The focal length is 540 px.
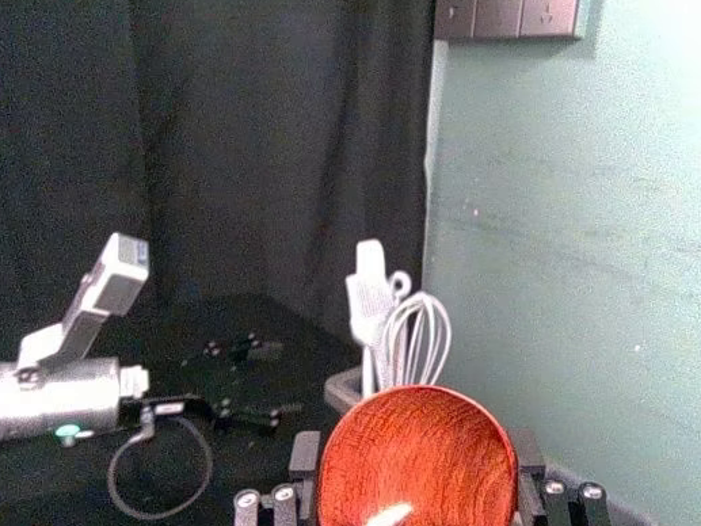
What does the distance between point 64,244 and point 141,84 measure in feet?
0.833

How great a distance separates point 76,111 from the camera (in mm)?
731

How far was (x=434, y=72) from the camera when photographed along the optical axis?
93.2cm

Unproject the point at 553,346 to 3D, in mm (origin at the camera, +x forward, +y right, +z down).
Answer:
(865, 336, 138)

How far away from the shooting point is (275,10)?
812 millimetres

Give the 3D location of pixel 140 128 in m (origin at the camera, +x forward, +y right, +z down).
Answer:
(0.775, -0.301, -0.194)

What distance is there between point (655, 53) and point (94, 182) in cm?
78.9

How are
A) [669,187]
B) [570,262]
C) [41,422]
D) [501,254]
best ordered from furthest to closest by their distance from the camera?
[501,254]
[570,262]
[669,187]
[41,422]

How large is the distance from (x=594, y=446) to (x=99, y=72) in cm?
92.0

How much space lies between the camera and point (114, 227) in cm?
80.6

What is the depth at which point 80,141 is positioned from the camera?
0.745 meters

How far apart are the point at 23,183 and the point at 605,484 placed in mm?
966

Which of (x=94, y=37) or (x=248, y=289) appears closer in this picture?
(x=94, y=37)

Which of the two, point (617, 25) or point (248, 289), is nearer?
point (617, 25)

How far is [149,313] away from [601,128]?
0.744m

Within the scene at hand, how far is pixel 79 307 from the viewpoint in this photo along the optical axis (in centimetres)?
36.6

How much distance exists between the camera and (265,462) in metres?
0.549

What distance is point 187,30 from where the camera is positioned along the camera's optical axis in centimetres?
76.9

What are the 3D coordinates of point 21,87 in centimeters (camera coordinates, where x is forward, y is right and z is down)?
(69.3, -42.0, -22.4)

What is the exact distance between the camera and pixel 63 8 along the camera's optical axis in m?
0.685

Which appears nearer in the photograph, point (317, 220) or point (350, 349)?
point (350, 349)

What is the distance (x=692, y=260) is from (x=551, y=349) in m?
0.264

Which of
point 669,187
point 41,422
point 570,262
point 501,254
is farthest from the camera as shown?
point 501,254
